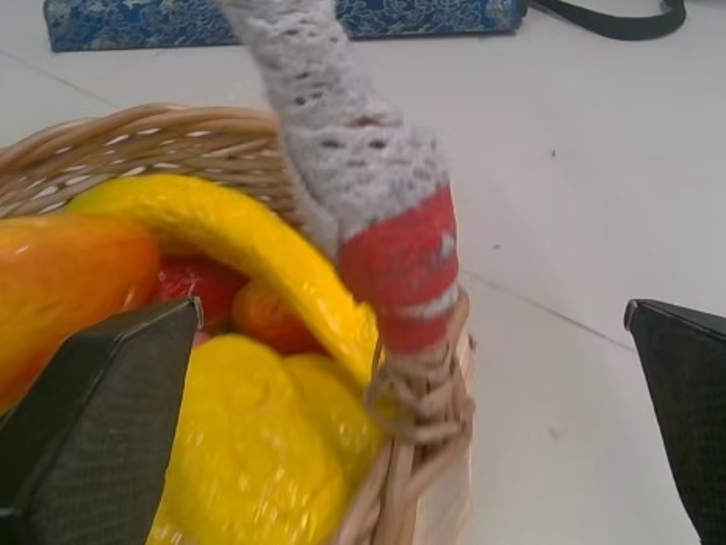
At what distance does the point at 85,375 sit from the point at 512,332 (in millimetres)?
214

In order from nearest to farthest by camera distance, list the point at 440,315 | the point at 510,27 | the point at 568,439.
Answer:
1. the point at 440,315
2. the point at 568,439
3. the point at 510,27

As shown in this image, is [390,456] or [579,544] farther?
[579,544]

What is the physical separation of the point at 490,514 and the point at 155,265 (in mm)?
143

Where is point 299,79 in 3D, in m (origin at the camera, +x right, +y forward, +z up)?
(-0.009, 0.092, 0.029)

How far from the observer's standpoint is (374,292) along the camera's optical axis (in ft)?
0.327

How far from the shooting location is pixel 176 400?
93mm

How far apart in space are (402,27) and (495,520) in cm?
38.2

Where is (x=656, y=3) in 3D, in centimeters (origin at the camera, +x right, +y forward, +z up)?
(23.2, 48.2, 21.3)

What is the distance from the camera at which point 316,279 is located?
0.193m

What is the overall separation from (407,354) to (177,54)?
0.431m

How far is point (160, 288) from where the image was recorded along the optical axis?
0.731ft

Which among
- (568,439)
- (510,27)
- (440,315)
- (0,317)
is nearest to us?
(440,315)

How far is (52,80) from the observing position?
45.4 centimetres

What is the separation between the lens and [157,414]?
0.084m

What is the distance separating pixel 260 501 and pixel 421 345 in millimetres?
55

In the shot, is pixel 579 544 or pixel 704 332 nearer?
pixel 704 332

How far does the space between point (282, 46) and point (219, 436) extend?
0.092m

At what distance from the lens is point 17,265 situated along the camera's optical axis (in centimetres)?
17.0

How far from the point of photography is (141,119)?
24.0 centimetres

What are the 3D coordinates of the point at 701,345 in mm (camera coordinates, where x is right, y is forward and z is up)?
(44, 80, -10)

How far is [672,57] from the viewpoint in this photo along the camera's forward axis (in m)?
0.423

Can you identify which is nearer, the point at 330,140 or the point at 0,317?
the point at 330,140
